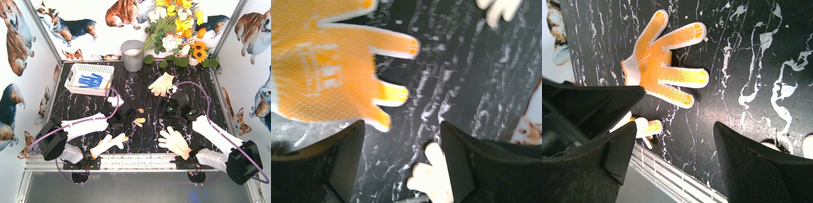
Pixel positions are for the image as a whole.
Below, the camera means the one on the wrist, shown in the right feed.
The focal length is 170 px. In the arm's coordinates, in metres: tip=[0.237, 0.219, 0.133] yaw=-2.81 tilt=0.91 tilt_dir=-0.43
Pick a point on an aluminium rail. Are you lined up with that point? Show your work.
Aluminium rail: pixel (669, 177)
Spot straight below the gripper: (733, 100)
Offset right in the image ≈ -0.137 m
Offset up in the image ≈ -0.215 m
Image right, in the arm's axes = (cos(yaw), sin(yaw)) = (cos(-2.81), sin(-2.81)) = (-0.946, -0.326)
Image up, in the arm's axes = (-sin(yaw), cos(yaw)) = (0.326, -0.946)
Move = offset right × image right + offset up × image up = -0.137 × (-0.946, -0.326) + (-0.215) × (0.326, -0.946) = (0.060, 0.248) m
Target = tip + move = (0.237, 0.219) + (0.060, 0.248) = (0.297, 0.467) m
Length of the move = √(0.060² + 0.248²) = 0.255 m
Lined up (within 0.02 m)? 0.255 ≥ 0.02, so no
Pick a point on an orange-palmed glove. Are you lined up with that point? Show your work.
Orange-palmed glove: pixel (662, 67)
Spot straight below the gripper: (733, 100)
Offset right in the image ≈ -0.115 m
Offset up in the image ≈ 0.040 m
Image right, in the arm's axes = (cos(yaw), sin(yaw)) = (cos(-2.81), sin(-2.81)) = (-0.946, -0.326)
Image up, in the arm's axes = (-sin(yaw), cos(yaw)) = (0.326, -0.946)
Move = offset right × image right + offset up × image up = -0.115 × (-0.946, -0.326) + 0.040 × (0.326, -0.946) = (0.122, 0.000) m
Target = tip + move = (0.237, 0.219) + (0.122, 0.000) = (0.359, 0.219) m
Length of the move = √(0.122² + 0.000²) = 0.122 m
Lined up (within 0.02 m)? 0.122 ≥ 0.02, so no
